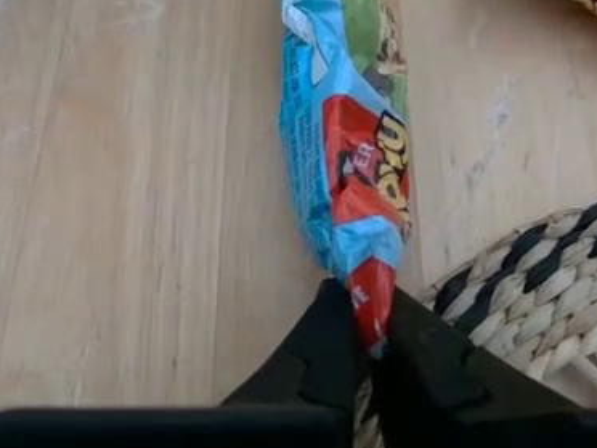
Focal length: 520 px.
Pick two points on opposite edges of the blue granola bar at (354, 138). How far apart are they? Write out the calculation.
Physical size: about 2.6 cm
Opposite edges: (283, 138), (408, 138)
Apparent size = 408 - 283 = 125 px
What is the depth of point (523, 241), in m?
0.118
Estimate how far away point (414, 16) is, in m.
0.146
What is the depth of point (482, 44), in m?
0.143
